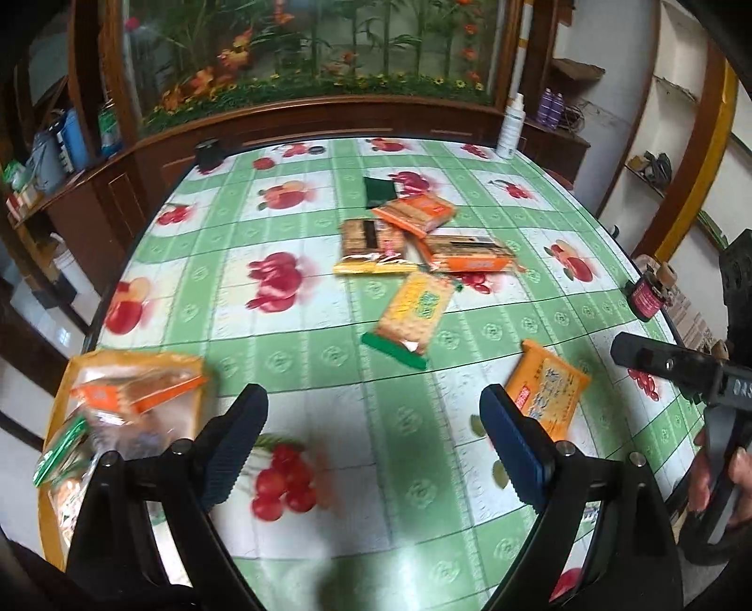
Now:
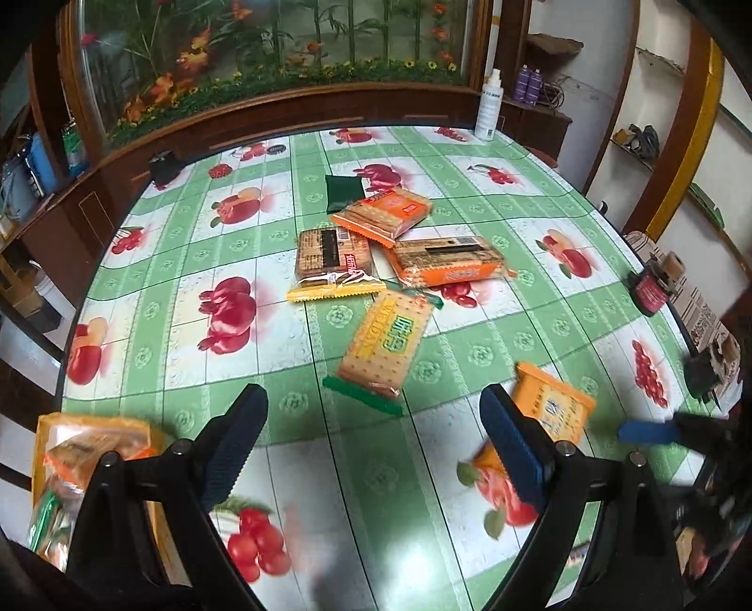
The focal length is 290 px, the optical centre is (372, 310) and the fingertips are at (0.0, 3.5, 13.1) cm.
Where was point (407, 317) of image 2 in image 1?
[434, 292]
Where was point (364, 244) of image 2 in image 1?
[400, 234]
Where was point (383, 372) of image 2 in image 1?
[413, 332]
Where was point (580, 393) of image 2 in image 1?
[576, 371]
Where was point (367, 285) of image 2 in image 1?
[401, 265]
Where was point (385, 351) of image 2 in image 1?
[415, 317]
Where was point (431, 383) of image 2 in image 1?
[451, 349]
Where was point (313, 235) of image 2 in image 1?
[355, 223]
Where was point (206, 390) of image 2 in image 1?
[252, 341]
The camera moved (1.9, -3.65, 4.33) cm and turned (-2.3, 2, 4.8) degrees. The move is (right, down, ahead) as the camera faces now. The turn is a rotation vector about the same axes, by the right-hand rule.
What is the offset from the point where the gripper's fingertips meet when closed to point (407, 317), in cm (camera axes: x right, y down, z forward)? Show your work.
Same point in image 1: (434, 292)
Lens distortion: small
With the camera's turn undone = (434, 292) rotated by (2.3, -2, -4.8) degrees = (422, 276)
Parallax in y = 276 - 317 = -41 px
Pixels from centre = 276 - 310 = -34 px
Depth = (focal length * move down - pixels from centre * move ahead) / parallax = (290 * (-3.65) - (-34) * 4.33) / (-41) = (-1058.5 - (-147.22)) / (-41) = -911.28 / (-41) = 22.2 cm
Right of the camera = (x - centre x) * depth / focal length = (407 - 372) * 22.2 / 290 = 2.7 cm
Down from the camera = (y - centre y) * depth / focal length = (317 - 310) * 22.2 / 290 = 0.5 cm
From the fingertips = (right, down, depth) - fingertips = (2.7, 0.5, 22.2) - (0.0, 3.5, 13.1) = (2.7, -3.0, 9.1) cm
Between the fingers? no
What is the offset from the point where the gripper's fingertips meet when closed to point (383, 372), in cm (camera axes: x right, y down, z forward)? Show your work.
Same point in image 1: (413, 332)
Lens distortion: small
With the camera's turn undone = (413, 332) rotated by (2.3, -2, -4.8) degrees = (404, 317)
Parallax in y = 317 - 372 = -55 px
Pixels from centre = 317 - 310 = 7 px
Depth = (focal length * move down - pixels from centre * move ahead) / parallax = (290 * (-3.65) - 7 * 4.33) / (-55) = (-1058.5 - 30.31) / (-55) = -1088.81 / (-55) = 19.8 cm
Right of the camera = (x - centre x) * depth / focal length = (383 - 372) * 19.8 / 290 = 0.8 cm
Down from the camera = (y - centre y) * depth / focal length = (372 - 310) * 19.8 / 290 = 4.2 cm
From the fingertips = (right, down, depth) - fingertips = (0.8, 4.2, 19.8) - (0.0, 3.5, 13.1) = (0.8, 0.7, 6.7) cm
Between the fingers? no
